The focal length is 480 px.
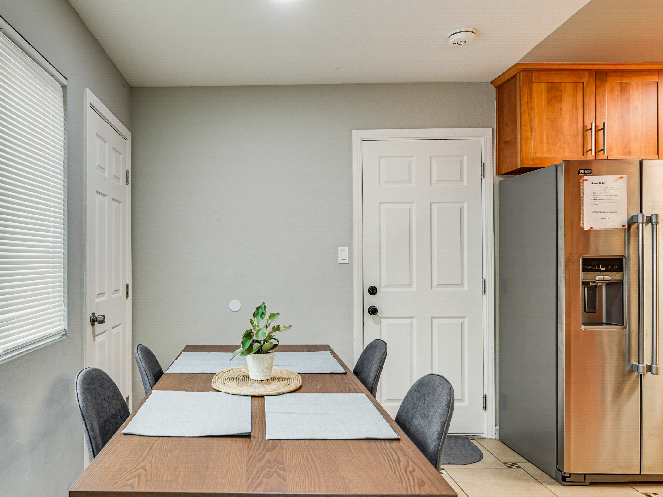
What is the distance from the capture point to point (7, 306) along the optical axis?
155 centimetres

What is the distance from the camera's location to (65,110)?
6.85ft

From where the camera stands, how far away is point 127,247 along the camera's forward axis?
3.11 metres

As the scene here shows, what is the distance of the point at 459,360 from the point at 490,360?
0.72ft

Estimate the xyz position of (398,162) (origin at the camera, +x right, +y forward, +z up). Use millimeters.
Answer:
(431, 3584, 608)

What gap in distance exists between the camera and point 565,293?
9.80ft

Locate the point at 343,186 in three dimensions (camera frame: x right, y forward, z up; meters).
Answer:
(0.05, 3.51, 0.44)

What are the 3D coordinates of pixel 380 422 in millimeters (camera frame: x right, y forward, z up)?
(133, 1496, -526)

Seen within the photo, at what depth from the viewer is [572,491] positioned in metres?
2.89

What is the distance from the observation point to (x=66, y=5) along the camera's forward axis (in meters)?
2.11

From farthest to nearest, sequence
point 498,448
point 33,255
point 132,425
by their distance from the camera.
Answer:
point 498,448
point 33,255
point 132,425

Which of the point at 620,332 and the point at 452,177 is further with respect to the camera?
the point at 452,177

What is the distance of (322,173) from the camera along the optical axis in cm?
349

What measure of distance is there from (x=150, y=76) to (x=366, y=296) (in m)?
2.12

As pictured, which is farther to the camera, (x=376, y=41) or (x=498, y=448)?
(x=498, y=448)

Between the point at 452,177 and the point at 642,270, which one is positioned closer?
the point at 642,270

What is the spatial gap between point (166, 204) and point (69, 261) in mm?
1251

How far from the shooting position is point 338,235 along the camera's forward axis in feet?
11.5

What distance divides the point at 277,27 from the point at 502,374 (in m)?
2.71

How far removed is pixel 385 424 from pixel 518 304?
218 cm

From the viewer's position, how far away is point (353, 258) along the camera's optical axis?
350cm

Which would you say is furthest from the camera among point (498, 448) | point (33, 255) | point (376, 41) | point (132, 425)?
point (498, 448)

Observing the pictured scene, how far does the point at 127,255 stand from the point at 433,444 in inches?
94.3
